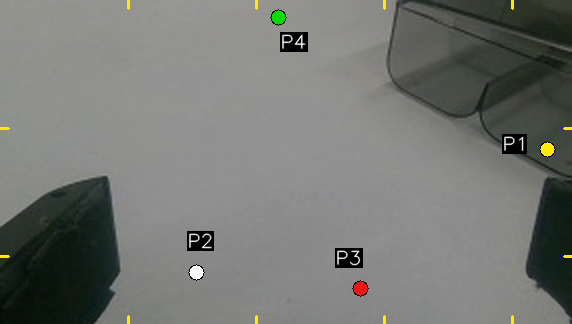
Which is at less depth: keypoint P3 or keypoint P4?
keypoint P3
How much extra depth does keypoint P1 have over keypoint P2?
5.1 centimeters
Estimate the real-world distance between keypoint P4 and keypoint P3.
24.4 centimeters
